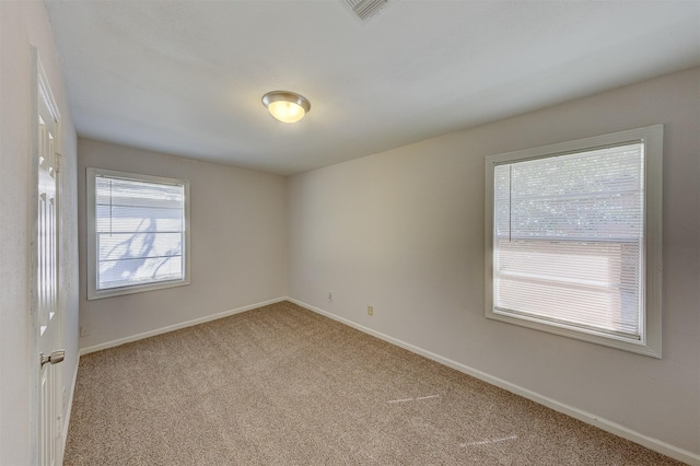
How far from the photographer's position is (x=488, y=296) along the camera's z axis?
237cm

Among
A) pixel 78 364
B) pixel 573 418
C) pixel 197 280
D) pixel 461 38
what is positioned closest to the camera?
pixel 461 38

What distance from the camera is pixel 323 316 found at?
13.3ft

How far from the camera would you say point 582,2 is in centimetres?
115

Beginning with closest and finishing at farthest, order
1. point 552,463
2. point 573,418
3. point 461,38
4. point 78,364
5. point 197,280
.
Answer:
point 461,38 → point 552,463 → point 573,418 → point 78,364 → point 197,280

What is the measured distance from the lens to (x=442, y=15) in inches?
47.4

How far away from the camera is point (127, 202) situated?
3137mm

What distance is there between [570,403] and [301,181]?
423cm

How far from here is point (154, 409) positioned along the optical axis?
2.01 meters

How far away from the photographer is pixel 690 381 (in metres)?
1.58

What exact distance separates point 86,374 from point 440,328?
138 inches

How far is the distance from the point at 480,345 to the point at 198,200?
398 cm

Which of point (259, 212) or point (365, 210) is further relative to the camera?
point (259, 212)

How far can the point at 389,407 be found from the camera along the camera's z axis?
207cm

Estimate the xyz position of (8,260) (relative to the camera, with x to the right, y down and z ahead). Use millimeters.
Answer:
(-944, 77, 707)

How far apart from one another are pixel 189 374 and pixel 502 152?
359 cm

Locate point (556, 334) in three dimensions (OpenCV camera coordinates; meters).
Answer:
(1.63, 0.80, 2.03)

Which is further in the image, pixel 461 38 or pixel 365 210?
pixel 365 210

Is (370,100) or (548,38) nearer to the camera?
(548,38)

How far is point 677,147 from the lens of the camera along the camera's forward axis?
62.9 inches

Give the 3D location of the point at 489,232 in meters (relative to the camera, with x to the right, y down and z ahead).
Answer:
(1.28, -0.01, 2.36)

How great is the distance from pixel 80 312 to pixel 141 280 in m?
0.61

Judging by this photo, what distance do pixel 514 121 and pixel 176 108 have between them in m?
2.86
